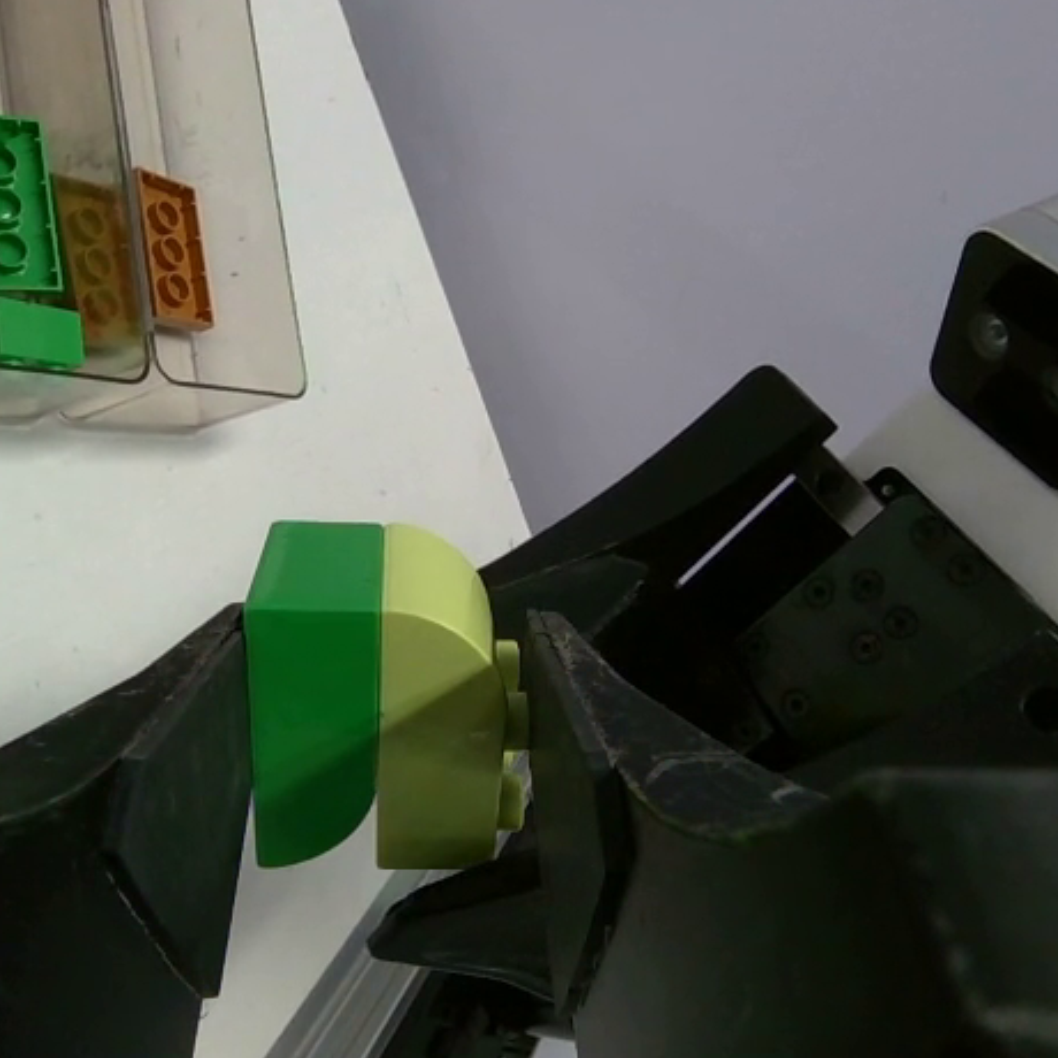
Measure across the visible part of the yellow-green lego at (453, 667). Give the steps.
Actual span ~ 5.0 cm
Opposite edges: (448, 865), (457, 552)
Apparent span = sqrt((457 - 448)**2 + (865 - 552)**2) = 313 px
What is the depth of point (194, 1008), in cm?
10.5
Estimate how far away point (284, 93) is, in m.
0.489
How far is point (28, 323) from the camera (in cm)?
29.3
